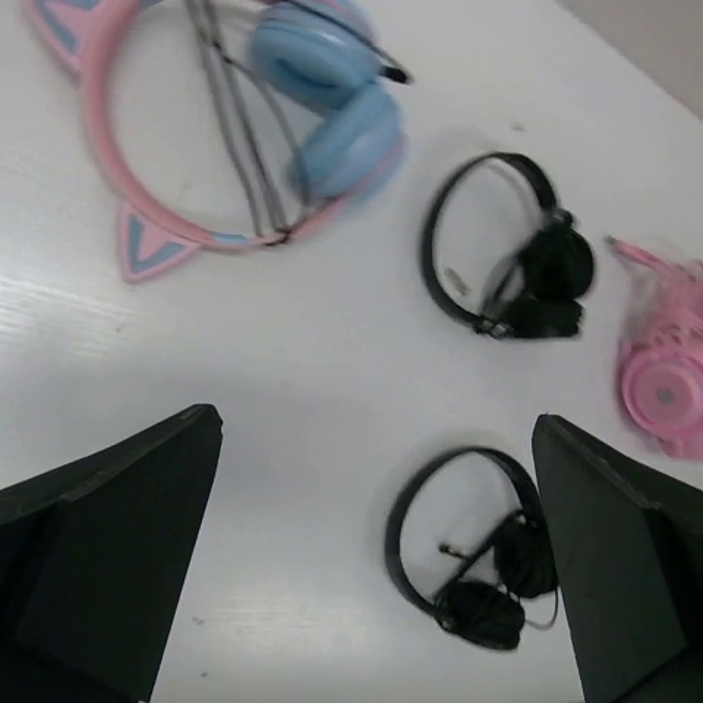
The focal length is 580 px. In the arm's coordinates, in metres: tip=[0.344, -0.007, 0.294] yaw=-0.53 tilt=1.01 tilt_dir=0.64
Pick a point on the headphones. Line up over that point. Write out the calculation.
Headphones: at (554, 264)
Where the gripper would land: (167, 383)
Offset right in the picture ≈ 0.311 m
Offset up in the picture ≈ 0.104 m
Picture right, in the arm's axes = (cos(yaw), sin(yaw)) = (cos(-0.53), sin(-0.53)) = (0.863, -0.506)
Picture up, in the arm's axes = (-sin(yaw), cos(yaw)) = (0.506, 0.863)
Move = offset right * picture right + offset up * picture up = 0.311 * (0.863, -0.506) + 0.104 * (0.506, 0.863) = (0.321, -0.068) m
New position = tip + move = (0.344, -0.007) + (0.321, -0.068) = (0.665, -0.075) m
Length of the move = sqrt(0.321^2 + (-0.068)^2) = 0.328 m
Lined up already (within 0.02 m)? 0.328 >= 0.02, so no
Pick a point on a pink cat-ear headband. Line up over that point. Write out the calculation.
Pink cat-ear headband: at (85, 30)
Where the gripper would land: (167, 383)
Offset right in the picture ≈ -0.055 m
Offset up in the picture ≈ 0.208 m
Picture right, in the arm's axes = (cos(yaw), sin(yaw)) = (cos(-0.53), sin(-0.53)) = (0.863, -0.506)
Picture up, in the arm's axes = (-sin(yaw), cos(yaw)) = (0.506, 0.863)
Move = offset right * picture right + offset up * picture up = -0.055 * (0.863, -0.506) + 0.208 * (0.506, 0.863) = (0.058, 0.207) m
New position = tip + move = (0.344, -0.007) + (0.058, 0.207) = (0.402, 0.200) m
Length of the move = sqrt(0.058^2 + 0.207^2) = 0.215 m
Lined up already (within 0.02 m)? 0.215 >= 0.02, so no
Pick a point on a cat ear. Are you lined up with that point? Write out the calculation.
Cat ear: at (151, 249)
Where the gripper would land: (167, 383)
Offset right in the picture ≈ -0.013 m
Offset up in the picture ≈ 0.087 m
Picture right, in the arm's axes = (cos(yaw), sin(yaw)) = (cos(-0.53), sin(-0.53)) = (0.863, -0.506)
Picture up, in the arm's axes = (-sin(yaw), cos(yaw)) = (0.506, 0.863)
Move = offset right * picture right + offset up * picture up = -0.013 * (0.863, -0.506) + 0.087 * (0.506, 0.863) = (0.033, 0.082) m
New position = tip + move = (0.344, -0.007) + (0.033, 0.082) = (0.377, 0.075) m
Length of the move = sqrt(0.033^2 + 0.082^2) = 0.088 m
Lined up (within 0.02 m)? 0.088 >= 0.02, so no
